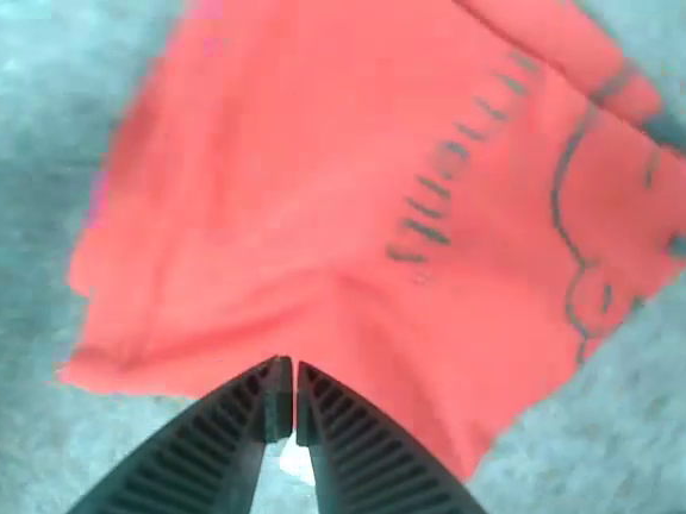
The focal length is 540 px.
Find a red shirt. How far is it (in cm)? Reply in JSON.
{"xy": [294, 202], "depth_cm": 18.4}
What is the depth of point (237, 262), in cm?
18.9
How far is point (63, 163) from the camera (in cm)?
17.9
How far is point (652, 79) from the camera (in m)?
0.168
